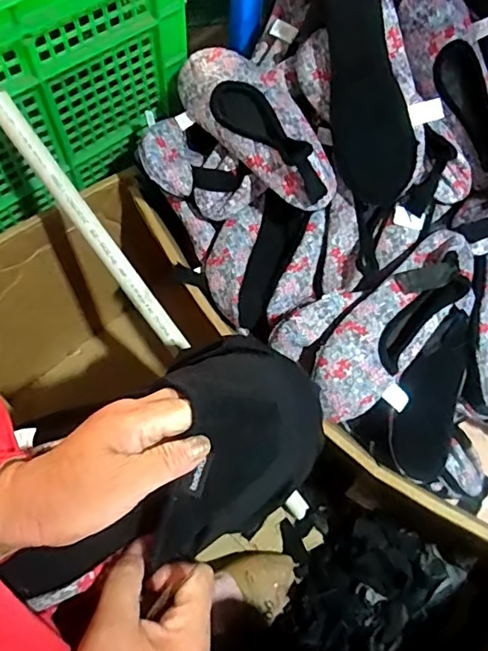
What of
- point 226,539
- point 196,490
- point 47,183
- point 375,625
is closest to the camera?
point 196,490

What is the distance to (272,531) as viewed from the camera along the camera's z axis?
0.804 m

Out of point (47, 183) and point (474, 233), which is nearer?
point (47, 183)

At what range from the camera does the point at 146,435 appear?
33.4cm

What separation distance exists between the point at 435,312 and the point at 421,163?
16.4cm

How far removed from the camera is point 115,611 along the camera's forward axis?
1.080ft

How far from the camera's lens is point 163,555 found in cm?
35.3

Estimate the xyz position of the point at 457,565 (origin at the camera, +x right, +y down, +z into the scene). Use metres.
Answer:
(0.271, 0.303, 0.696)

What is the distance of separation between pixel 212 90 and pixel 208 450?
44.7cm

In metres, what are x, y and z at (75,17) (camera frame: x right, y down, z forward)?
(-0.174, -0.317, 0.535)

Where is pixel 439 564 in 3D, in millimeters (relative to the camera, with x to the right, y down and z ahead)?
(250, 305, 702)

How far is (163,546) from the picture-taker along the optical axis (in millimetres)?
352

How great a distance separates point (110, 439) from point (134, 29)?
0.491 metres

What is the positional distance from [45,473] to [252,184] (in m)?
0.429

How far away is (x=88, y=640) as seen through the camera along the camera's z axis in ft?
1.063

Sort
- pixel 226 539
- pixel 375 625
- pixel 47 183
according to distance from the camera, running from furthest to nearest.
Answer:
pixel 226 539 → pixel 375 625 → pixel 47 183

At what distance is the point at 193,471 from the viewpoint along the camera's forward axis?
355mm

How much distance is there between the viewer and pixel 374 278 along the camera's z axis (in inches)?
24.68

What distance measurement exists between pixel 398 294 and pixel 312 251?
4.57 inches

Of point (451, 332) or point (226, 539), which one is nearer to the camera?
point (451, 332)

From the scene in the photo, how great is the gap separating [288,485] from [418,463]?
220mm

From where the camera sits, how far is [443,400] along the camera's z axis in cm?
64.5
